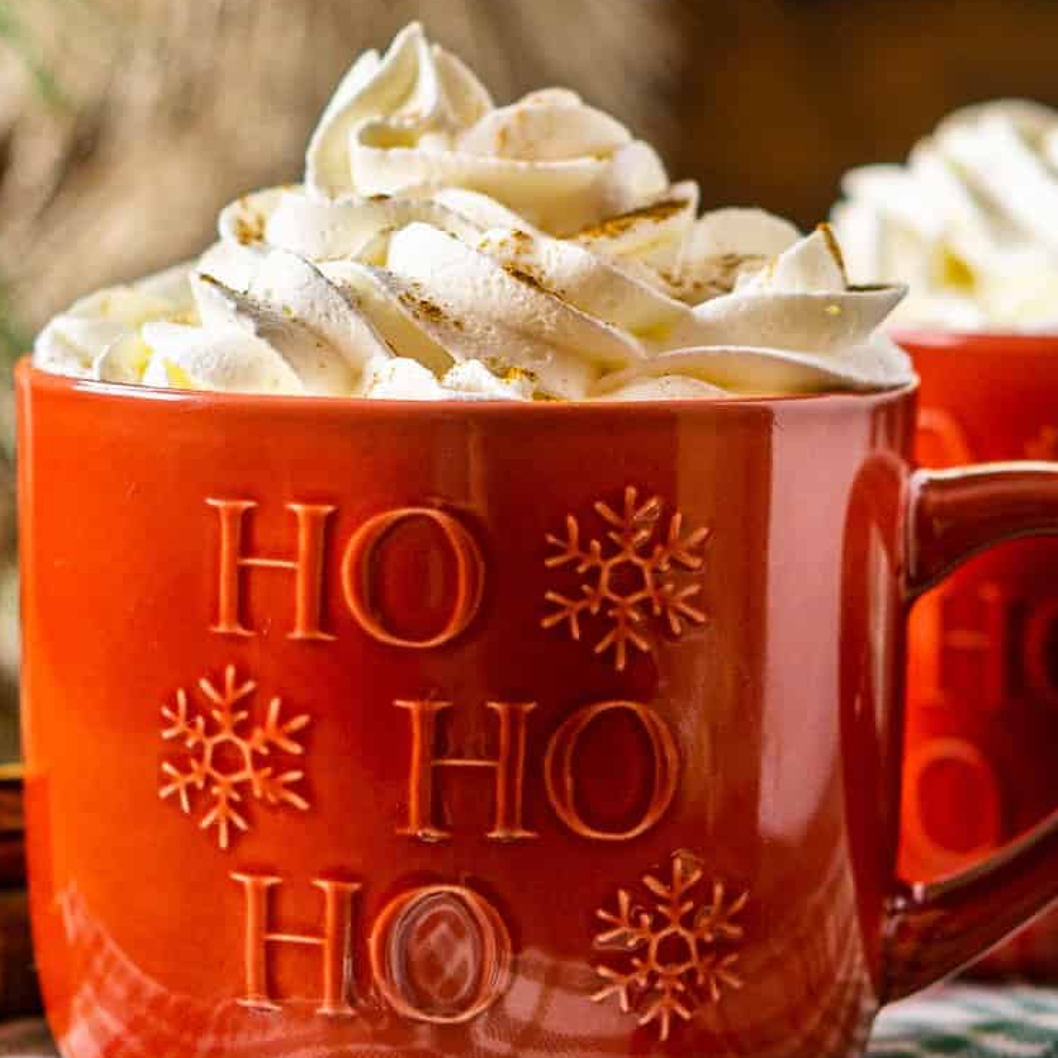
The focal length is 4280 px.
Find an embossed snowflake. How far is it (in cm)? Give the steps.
Pixel: (670, 943)
Edge pixels: (632, 1015), (706, 877)
Apparent size = sqrt((706 - 632)^2 + (1015 - 877)^2) = 157 px
Real size ≈ 1.7 cm
Depth = focal length * real size / apparent size = 4280 * 1.7 / 157 = 46.3 cm
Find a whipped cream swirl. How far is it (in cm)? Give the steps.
Pixel: (481, 271)
Edge pixels: (57, 317), (896, 294)
Apparent size = sqrt((896 - 57)^2 + (317 - 294)^2) = 839 px
Real size ≈ 9.2 cm
Depth = focal length * real size / apparent size = 4280 * 9.2 / 839 = 46.9 cm
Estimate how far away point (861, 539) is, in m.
0.471
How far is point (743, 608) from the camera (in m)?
0.459
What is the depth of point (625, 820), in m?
0.455
